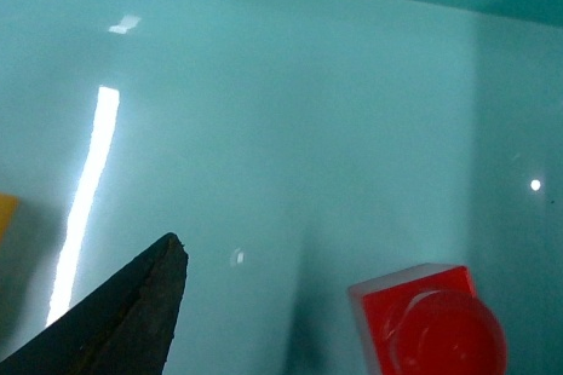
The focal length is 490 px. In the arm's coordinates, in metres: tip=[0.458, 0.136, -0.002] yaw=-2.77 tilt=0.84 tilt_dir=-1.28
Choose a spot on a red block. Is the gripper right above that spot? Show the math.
Red block: pixel (430, 336)
Spot straight below the gripper: (346, 257)
Offset right in the picture ≈ 0.014 m
Offset up in the picture ≈ -0.019 m
Picture right, in the arm's axes = (cos(yaw), sin(yaw)) = (cos(-2.77), sin(-2.77)) = (-0.932, -0.363)
Picture up, in the arm's axes = (-sin(yaw), cos(yaw)) = (0.363, -0.932)
Move = offset right * picture right + offset up * picture up = 0.014 * (-0.932, -0.363) + (-0.019) * (0.363, -0.932) = (-0.020, 0.013) m
Target = tip + move = (0.458, 0.136) + (-0.020, 0.013) = (0.438, 0.149) m
Length of the move = sqrt((-0.020)^2 + 0.013^2) = 0.024 m
Lined up (within 0.02 m)? 0.024 >= 0.02, so no
